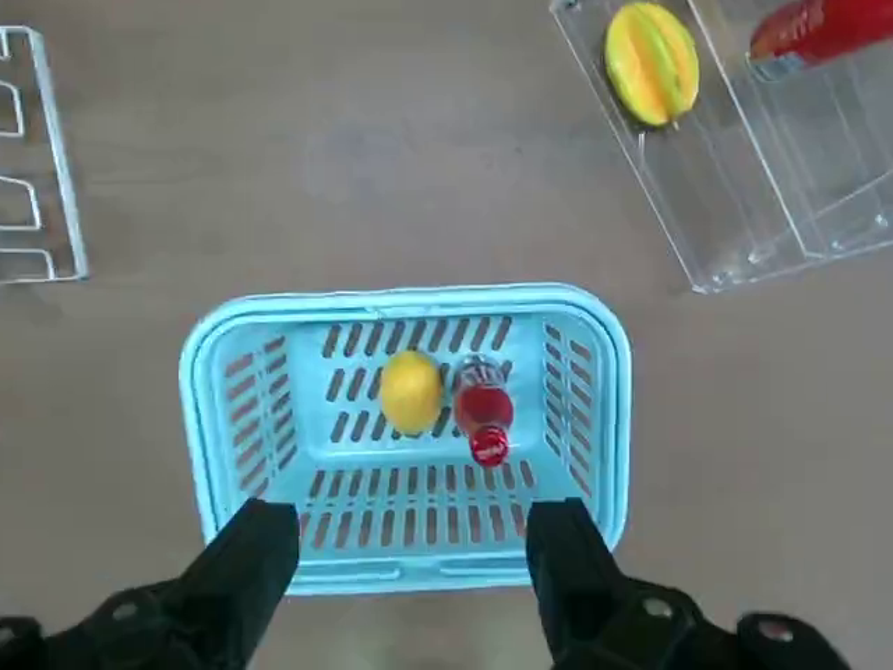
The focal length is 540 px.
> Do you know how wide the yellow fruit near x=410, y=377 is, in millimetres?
I'd put it at 58 mm.
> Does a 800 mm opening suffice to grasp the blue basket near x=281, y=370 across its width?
Yes.
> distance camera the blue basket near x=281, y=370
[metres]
About 0.525 m from the camera.
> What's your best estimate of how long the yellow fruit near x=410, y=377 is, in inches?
It's about 3.2 in long.
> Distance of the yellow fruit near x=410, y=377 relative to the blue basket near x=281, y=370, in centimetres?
Somewhere around 12.8 cm.
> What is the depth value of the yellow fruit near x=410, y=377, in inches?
It's roughly 20.1 in from the lens.
